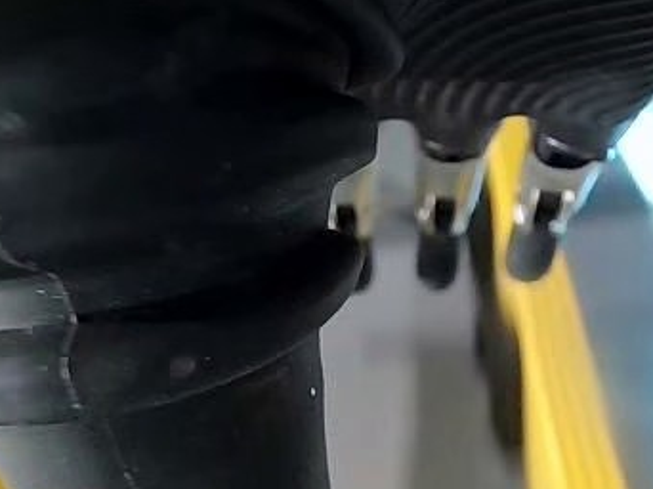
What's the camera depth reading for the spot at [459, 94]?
102 millimetres
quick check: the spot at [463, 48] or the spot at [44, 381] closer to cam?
the spot at [44, 381]
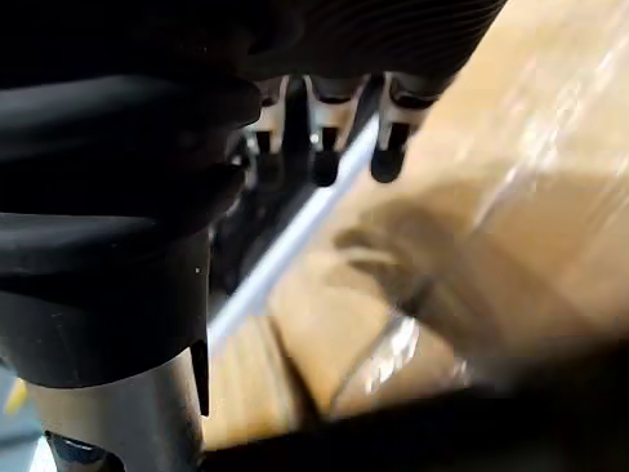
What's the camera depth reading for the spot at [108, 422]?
74 millimetres
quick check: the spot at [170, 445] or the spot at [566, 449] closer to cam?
the spot at [170, 445]
